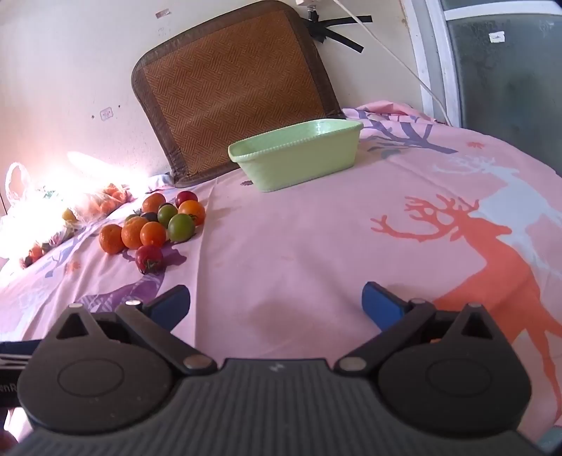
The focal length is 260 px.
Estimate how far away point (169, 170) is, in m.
0.559
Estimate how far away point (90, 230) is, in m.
0.416
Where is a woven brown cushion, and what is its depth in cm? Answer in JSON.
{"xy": [246, 73], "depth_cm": 46.5}
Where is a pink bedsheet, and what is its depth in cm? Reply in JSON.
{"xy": [442, 214], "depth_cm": 18.7}
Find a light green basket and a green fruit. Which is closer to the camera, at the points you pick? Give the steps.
Light green basket: at (301, 152), depth ≈ 28.4 cm
Green fruit: at (182, 225), depth ≈ 25.7 cm
Depths: 25.7 < 28.4
Closer to the camera: green fruit
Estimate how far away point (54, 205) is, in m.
0.454
